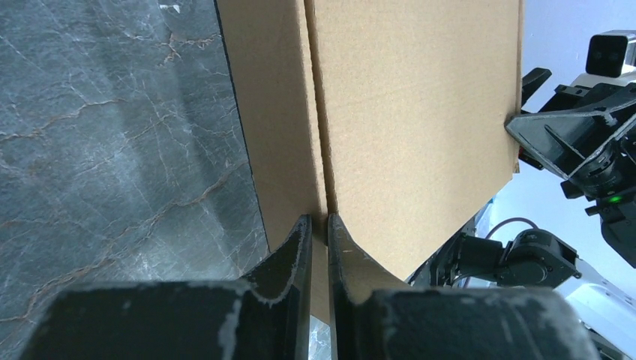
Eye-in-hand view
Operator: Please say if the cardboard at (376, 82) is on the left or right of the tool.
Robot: right
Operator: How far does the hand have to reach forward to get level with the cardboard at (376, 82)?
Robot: approximately 5.3 cm
